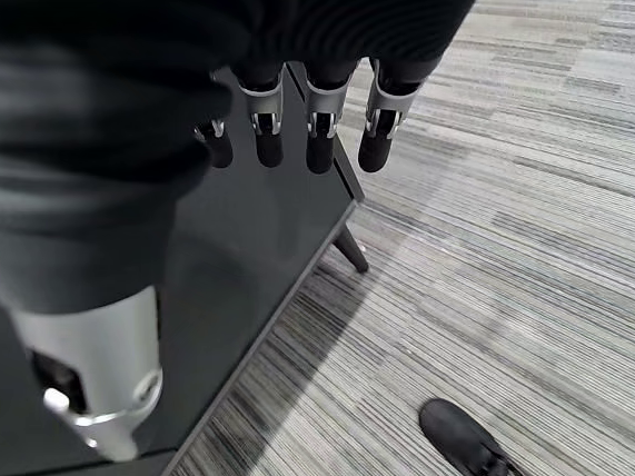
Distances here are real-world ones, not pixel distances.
I'm wondering how far pixel <357, 474> is from pixel <202, 297>. Reply in plain English.
=> Best guess: 40.1 centimetres.
Of pixel <202, 297> and pixel <408, 246>, which one is farther from the camera? Reply in plain English.
=> Looks like pixel <408, 246>.
Work out how far pixel <51, 108> is from the camera's viewpoint. Reply in plain English.
=> Somewhere near 4.9 centimetres.
